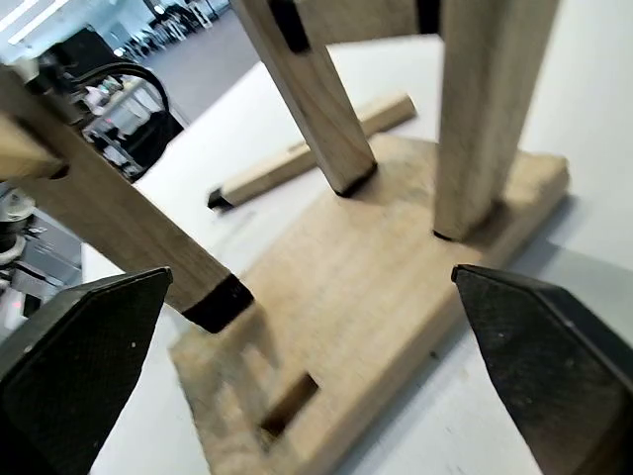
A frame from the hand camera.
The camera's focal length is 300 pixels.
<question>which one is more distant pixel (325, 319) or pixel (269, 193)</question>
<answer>pixel (269, 193)</answer>
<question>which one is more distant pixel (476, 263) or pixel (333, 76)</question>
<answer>pixel (333, 76)</answer>
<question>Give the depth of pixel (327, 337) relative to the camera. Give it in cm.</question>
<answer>roughly 15.6 cm</answer>
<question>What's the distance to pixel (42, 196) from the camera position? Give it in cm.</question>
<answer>roughly 14.1 cm</answer>
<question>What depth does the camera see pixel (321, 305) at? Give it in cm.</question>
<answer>roughly 17.1 cm</answer>
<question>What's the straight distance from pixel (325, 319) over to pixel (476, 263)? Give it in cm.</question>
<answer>roughly 7.9 cm</answer>
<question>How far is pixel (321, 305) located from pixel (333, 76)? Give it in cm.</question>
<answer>roughly 13.8 cm</answer>
